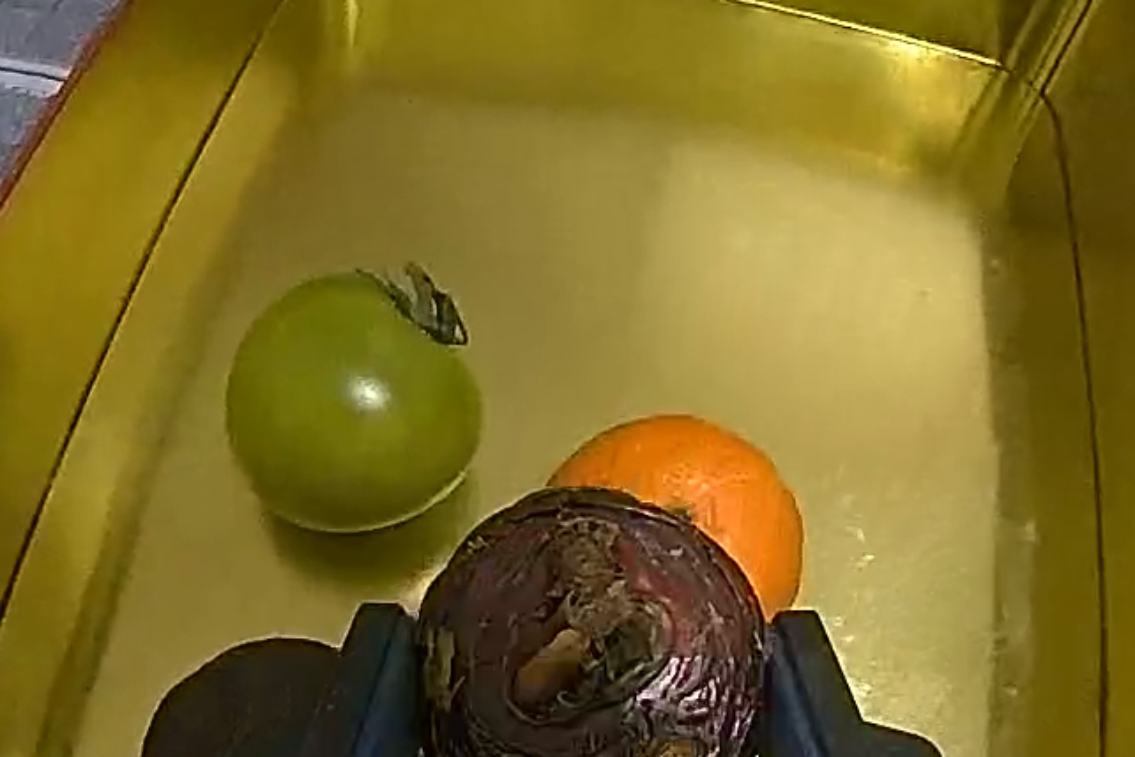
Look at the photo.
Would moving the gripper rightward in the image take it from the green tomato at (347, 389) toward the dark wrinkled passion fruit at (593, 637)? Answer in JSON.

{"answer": "yes"}

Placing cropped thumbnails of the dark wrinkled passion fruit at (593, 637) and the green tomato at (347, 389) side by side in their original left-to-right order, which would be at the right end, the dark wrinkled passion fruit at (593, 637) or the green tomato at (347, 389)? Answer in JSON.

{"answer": "the dark wrinkled passion fruit"}

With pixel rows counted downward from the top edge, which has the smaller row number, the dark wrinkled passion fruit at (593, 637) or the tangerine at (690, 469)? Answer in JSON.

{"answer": "the tangerine"}

